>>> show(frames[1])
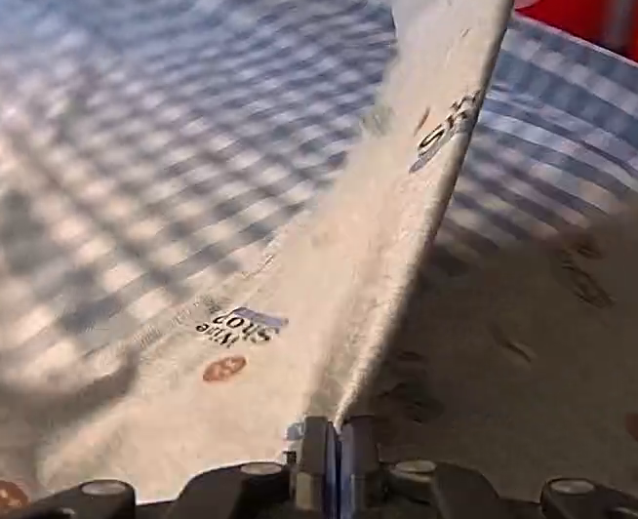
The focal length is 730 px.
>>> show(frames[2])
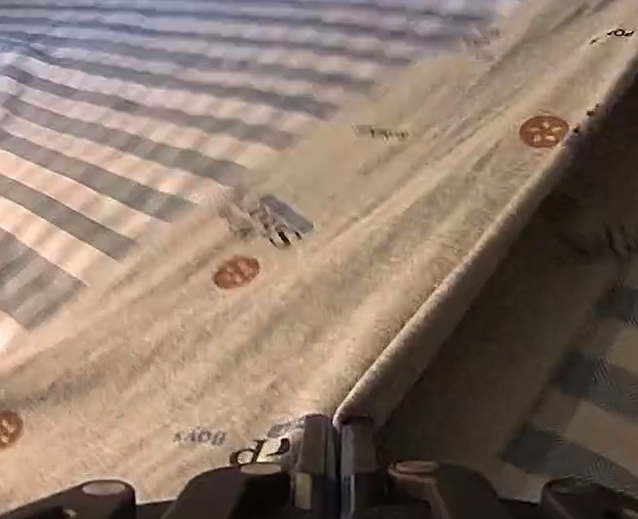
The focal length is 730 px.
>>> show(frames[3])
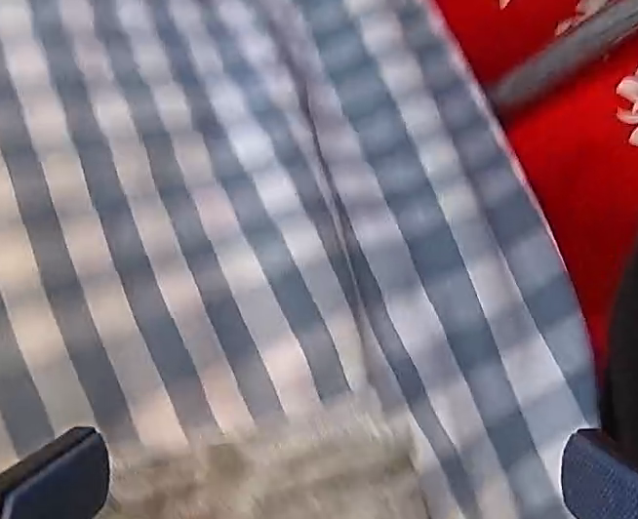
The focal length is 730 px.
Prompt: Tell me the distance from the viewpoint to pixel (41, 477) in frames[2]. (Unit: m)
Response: 0.205 metres

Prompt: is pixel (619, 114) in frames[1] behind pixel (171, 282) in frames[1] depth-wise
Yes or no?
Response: yes

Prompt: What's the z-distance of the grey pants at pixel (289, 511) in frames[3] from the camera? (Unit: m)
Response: 0.243 metres

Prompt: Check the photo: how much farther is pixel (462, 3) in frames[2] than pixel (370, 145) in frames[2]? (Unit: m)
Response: 0.114 metres

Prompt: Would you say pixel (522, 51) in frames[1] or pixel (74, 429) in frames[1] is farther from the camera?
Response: pixel (522, 51) in frames[1]

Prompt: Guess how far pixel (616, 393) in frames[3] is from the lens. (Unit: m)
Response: 0.357 metres

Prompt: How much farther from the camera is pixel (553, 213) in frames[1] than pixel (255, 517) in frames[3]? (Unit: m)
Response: 0.170 metres

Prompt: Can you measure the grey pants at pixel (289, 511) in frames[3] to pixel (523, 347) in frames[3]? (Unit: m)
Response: 0.175 metres

